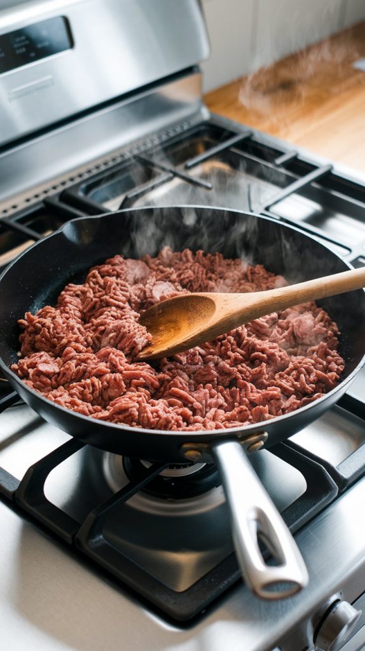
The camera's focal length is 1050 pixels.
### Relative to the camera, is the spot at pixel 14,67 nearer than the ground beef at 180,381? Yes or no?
No.

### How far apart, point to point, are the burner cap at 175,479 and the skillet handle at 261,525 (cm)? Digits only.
17.3

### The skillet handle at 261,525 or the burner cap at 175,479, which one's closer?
skillet handle

